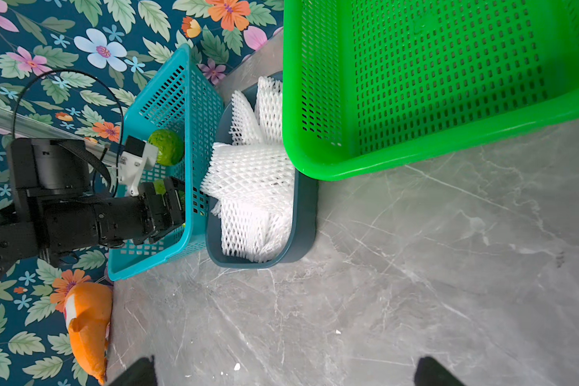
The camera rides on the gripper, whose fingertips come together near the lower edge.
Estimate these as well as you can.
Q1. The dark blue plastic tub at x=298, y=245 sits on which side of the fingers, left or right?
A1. Right.

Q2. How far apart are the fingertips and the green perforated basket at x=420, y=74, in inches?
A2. 13.0 inches.

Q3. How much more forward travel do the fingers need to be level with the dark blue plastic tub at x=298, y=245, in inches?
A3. 8.5 inches.

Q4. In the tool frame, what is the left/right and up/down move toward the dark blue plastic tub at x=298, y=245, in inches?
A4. Right 0.9 inches, down 3.2 inches.

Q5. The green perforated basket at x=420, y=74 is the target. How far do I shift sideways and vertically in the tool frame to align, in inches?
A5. Right 6.2 inches, up 3.6 inches.

